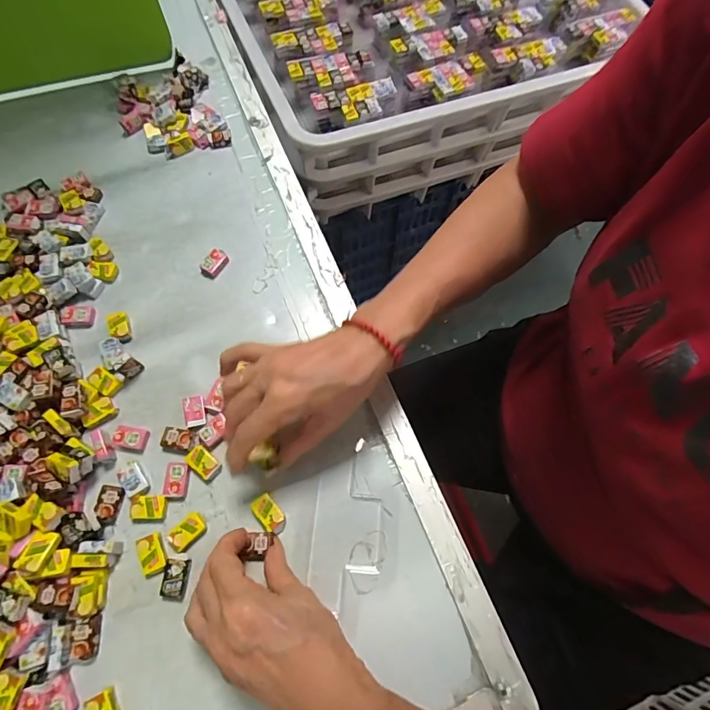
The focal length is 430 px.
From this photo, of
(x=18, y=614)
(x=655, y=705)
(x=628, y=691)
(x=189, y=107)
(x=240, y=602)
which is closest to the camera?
(x=240, y=602)

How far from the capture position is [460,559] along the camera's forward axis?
12.83 inches

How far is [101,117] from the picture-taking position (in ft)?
1.69

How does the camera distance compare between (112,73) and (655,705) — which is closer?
(655,705)

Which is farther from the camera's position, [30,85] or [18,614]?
[30,85]

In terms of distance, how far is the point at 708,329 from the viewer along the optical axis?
0.20 metres

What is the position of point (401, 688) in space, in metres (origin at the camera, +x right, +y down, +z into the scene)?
(0.032, 0.230, 0.298)

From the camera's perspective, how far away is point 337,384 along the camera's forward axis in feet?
0.93

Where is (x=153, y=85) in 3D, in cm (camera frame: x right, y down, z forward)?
(-24.1, -32.1, 51.6)

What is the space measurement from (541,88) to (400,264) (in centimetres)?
45.8

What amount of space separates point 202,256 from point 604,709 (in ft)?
1.89

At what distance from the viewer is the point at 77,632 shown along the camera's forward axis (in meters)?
0.30

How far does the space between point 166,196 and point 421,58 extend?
17.54 inches

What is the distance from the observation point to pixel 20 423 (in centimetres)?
33.9

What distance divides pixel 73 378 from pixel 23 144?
316 mm

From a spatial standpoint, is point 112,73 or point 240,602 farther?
point 112,73

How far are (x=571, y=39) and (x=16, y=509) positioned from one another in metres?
0.92

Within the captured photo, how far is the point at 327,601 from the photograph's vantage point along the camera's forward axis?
0.31 metres

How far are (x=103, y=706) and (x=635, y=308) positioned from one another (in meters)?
0.41

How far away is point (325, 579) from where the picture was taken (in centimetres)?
32.0

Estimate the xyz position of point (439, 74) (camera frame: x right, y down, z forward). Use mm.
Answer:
(122, -406, 625)

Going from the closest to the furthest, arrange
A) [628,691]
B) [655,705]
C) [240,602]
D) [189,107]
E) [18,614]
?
[240,602] < [18,614] < [655,705] < [628,691] < [189,107]

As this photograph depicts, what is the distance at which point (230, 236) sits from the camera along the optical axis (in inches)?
17.54
